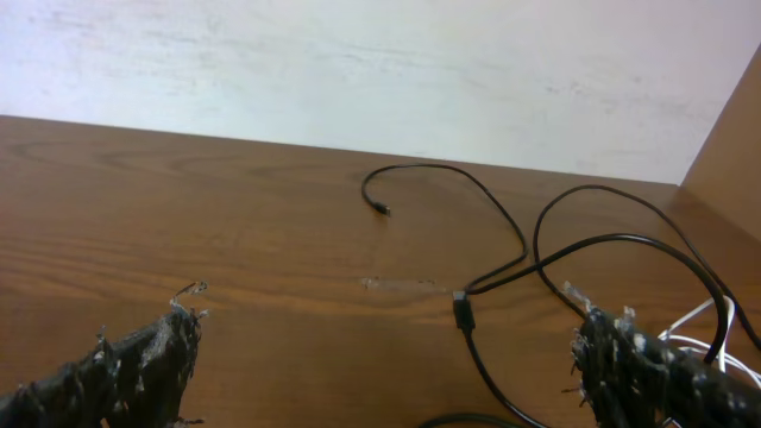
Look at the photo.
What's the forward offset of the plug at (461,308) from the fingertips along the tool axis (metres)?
Approx. 0.203 m.

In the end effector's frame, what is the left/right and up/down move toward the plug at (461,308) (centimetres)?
It's 7.4 cm right and 14.7 cm down.

